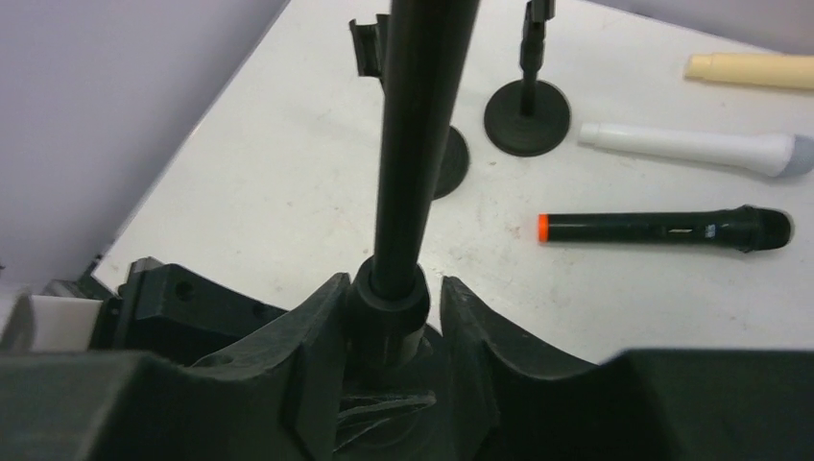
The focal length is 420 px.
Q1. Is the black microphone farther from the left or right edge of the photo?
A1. left

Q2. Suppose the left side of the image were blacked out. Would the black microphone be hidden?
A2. no

